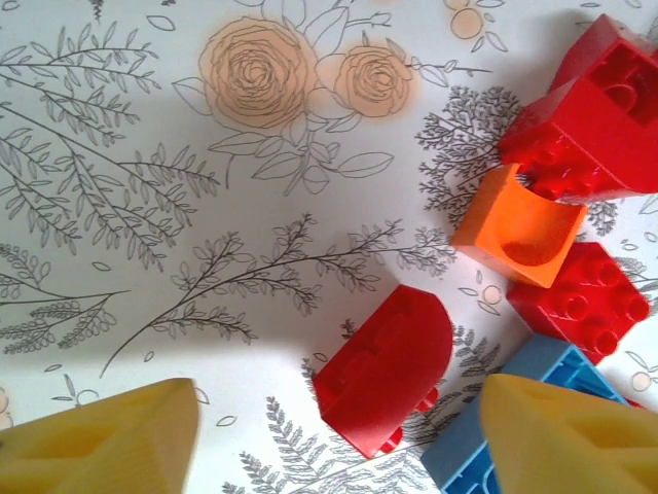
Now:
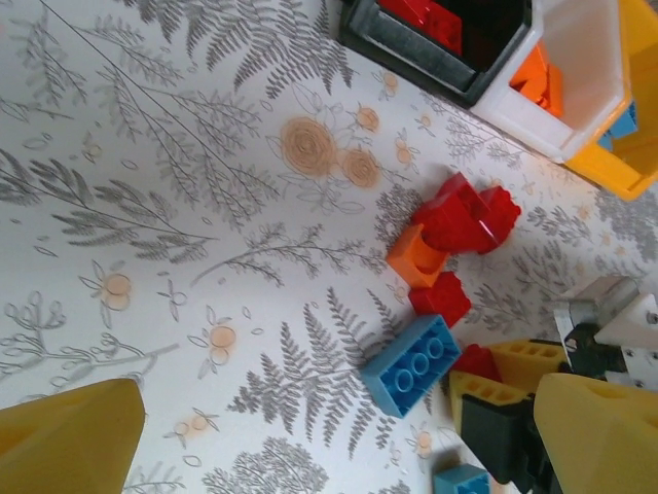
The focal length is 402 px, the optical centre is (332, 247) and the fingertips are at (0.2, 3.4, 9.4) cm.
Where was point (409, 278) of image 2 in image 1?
[503, 270]
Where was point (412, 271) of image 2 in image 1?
[503, 264]
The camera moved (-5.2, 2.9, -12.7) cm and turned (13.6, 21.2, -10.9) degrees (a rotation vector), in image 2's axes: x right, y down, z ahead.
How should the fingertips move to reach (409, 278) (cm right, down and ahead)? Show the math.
Match in image 1: (503, 270)
Lens distortion: small
With the camera's turn undone = (503, 270) rotated by (-13.6, -21.2, 10.9) degrees = (333, 381)
Shift in y = 381 - 278 = 103 px
Pixels from centre = 381 - 247 = 134 px
Depth = (focal length * move down - pixels from centre * move ahead) / shift = (402 * 2.9 - 134 * (-12.7)) / 103 = (1165.8 - (-1701.8)) / 103 = 2867.6 / 103 = 27.8 cm
Right of the camera = (x - centre x) * depth / focal length = (409 - 332) * 27.8 / 402 = 5.3 cm
Down from the camera = (y - centre y) * depth / focal length = (278 - 247) * 27.8 / 402 = 2.1 cm
From the fingertips = (right, down, depth) - fingertips = (5.3, 2.1, 27.8) - (0.2, 3.4, 9.4) = (5.1, -1.3, 18.4) cm
Between the fingers? no
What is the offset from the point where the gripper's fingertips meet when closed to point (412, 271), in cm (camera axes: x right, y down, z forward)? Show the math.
Match in image 1: (503, 264)
Lens distortion: small
With the camera's turn undone = (503, 264) rotated by (-13.6, -21.2, 10.9) degrees = (334, 375)
Shift in y = 375 - 271 = 104 px
Pixels from centre = 375 - 247 = 128 px
Depth = (focal length * move down - pixels from centre * move ahead) / shift = (402 * 2.9 - 128 * (-12.7)) / 104 = (1165.8 - (-1625.6)) / 104 = 2791.4 / 104 = 26.8 cm
Right of the camera = (x - centre x) * depth / focal length = (412 - 332) * 26.8 / 402 = 5.3 cm
Down from the camera = (y - centre y) * depth / focal length = (271 - 247) * 26.8 / 402 = 1.6 cm
From the fingertips = (right, down, depth) - fingertips = (5.3, 1.6, 26.8) - (0.2, 3.4, 9.4) = (5.1, -1.8, 17.4) cm
Between the fingers? no
